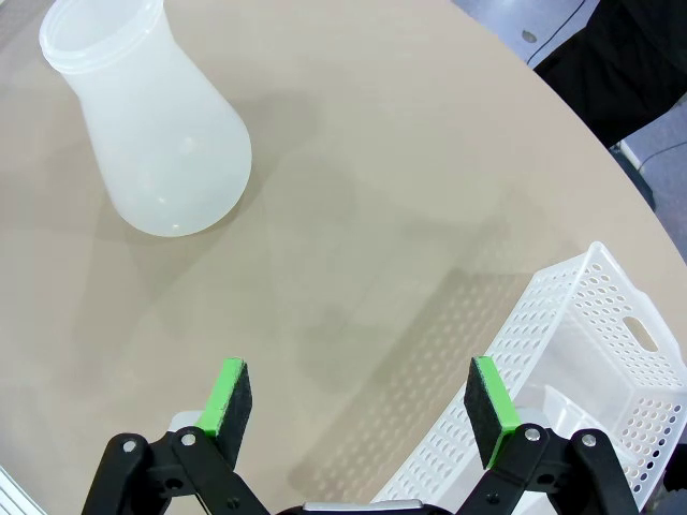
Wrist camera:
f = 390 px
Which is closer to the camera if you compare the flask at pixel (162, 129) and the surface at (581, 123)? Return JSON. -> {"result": "flask at pixel (162, 129)"}
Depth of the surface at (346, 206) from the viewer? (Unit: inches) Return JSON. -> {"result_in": 10.9}
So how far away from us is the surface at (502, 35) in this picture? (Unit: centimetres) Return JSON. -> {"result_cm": 151.5}
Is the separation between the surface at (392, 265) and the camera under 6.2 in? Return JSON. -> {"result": false}
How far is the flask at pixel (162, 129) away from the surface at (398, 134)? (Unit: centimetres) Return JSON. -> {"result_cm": 18.9}
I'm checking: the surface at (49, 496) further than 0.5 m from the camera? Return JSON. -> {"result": false}
